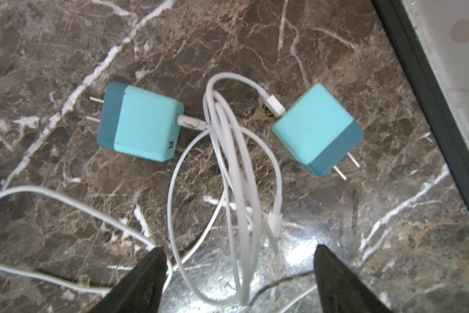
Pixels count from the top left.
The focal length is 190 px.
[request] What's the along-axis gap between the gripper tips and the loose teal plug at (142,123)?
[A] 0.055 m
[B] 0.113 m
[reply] [A] 0.055 m
